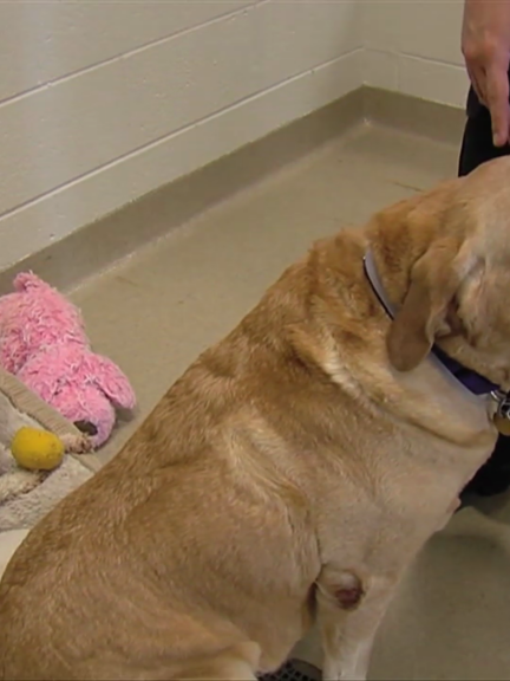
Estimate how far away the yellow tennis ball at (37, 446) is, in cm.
210.5
